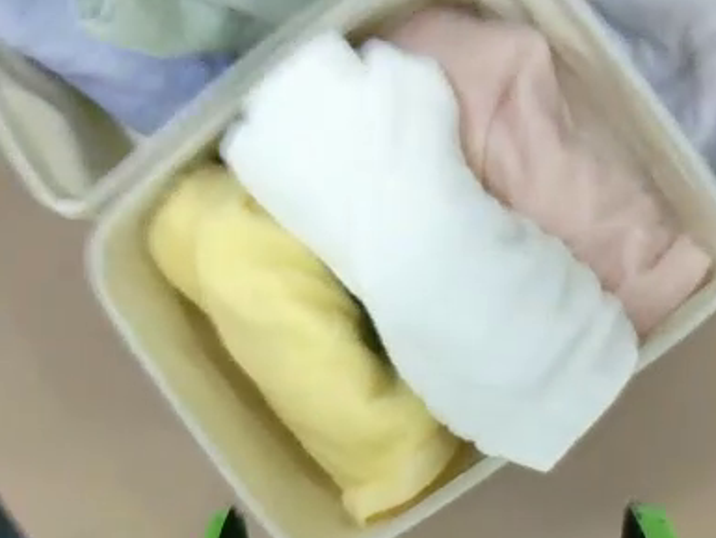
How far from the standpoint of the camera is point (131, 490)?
1.624 ft

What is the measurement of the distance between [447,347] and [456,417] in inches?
1.46

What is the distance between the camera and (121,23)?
289mm

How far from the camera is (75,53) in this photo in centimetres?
37.9

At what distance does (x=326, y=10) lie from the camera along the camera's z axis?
327 millimetres

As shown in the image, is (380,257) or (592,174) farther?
(592,174)

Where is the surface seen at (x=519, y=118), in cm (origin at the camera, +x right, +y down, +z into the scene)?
(8.6, -8.3, 35.2)

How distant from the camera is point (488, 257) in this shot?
303 millimetres

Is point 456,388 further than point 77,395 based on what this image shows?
No

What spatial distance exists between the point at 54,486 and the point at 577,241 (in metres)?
0.451

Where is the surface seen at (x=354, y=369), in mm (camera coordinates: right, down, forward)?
(-2, 55, 366)

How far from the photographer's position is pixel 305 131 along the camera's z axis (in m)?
0.320

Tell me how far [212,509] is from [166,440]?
6.3 centimetres

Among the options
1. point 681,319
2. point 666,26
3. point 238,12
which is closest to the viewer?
point 681,319

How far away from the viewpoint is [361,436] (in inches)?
14.24

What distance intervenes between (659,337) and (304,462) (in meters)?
0.222

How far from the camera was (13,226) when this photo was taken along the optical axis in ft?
1.651

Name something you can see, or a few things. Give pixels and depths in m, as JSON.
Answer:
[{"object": "pink roll", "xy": [564, 179], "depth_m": 0.349}]
